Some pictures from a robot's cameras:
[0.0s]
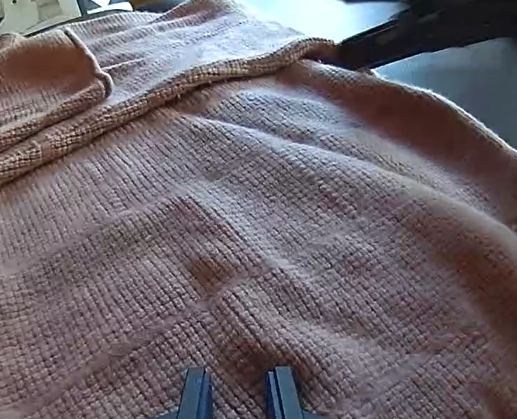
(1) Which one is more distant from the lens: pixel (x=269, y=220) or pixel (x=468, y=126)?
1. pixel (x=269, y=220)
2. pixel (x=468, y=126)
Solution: 2
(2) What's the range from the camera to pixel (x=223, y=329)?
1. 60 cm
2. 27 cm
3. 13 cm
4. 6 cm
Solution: 3
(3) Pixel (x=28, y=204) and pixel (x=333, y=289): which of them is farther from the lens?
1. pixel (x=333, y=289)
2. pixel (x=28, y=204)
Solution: 2
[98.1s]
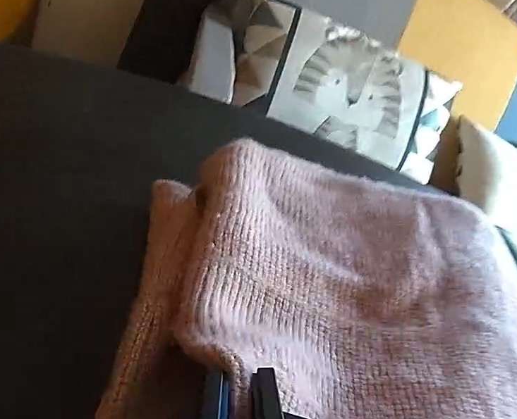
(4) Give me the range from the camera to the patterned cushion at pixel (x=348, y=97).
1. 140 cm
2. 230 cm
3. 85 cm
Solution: 3
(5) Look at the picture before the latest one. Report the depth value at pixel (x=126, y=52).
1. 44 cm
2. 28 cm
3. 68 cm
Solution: 2
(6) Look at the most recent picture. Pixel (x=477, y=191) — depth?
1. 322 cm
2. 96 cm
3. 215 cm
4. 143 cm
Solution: 2
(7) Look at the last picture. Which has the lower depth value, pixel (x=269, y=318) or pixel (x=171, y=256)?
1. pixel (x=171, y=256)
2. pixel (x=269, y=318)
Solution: 2
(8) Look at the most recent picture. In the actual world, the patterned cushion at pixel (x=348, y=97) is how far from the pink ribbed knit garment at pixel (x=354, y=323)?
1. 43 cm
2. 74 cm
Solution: 2
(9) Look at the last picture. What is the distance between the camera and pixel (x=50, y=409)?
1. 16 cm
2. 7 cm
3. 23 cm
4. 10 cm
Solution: 1
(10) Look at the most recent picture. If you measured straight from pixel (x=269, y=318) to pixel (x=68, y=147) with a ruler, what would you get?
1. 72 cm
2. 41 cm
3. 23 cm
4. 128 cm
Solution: 3
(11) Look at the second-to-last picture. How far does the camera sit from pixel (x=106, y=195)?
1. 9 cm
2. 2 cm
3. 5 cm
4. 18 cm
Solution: 4
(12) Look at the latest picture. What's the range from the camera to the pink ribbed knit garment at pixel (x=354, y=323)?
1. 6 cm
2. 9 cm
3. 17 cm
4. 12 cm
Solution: 3
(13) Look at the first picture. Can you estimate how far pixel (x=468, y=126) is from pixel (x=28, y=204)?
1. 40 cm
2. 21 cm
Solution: 2
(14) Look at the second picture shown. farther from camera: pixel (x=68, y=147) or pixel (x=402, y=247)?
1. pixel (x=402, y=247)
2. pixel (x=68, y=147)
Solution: 2
